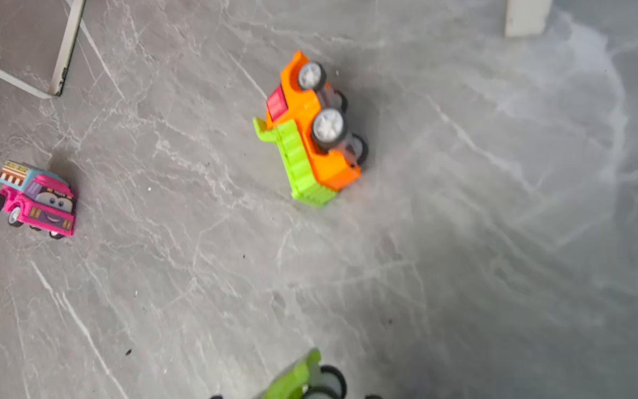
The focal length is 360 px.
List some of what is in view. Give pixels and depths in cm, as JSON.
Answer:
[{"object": "orange dump truck", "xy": [310, 130], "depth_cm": 13.5}, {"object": "floor", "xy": [127, 314], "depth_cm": 18.0}]

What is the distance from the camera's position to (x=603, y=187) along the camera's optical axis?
120 millimetres

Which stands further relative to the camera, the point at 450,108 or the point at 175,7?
the point at 175,7

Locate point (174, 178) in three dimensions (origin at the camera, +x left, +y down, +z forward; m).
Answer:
(0.077, -0.011, 0.187)

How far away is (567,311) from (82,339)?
8.75 inches

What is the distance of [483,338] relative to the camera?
122 mm

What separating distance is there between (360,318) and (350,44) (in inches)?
4.35

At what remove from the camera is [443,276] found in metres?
0.13

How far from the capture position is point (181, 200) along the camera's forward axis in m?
0.18

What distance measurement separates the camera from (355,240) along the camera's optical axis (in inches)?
5.69

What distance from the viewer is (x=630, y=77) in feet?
0.41

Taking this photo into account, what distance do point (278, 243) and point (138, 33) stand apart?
16.6 centimetres

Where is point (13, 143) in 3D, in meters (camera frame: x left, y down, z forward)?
(0.227, -0.039, 0.253)

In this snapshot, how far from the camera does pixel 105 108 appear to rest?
22.1 cm

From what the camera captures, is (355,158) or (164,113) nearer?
(355,158)

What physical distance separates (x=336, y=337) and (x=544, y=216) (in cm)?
8.2

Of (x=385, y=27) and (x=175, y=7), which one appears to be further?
(x=175, y=7)

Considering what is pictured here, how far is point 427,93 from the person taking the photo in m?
0.15
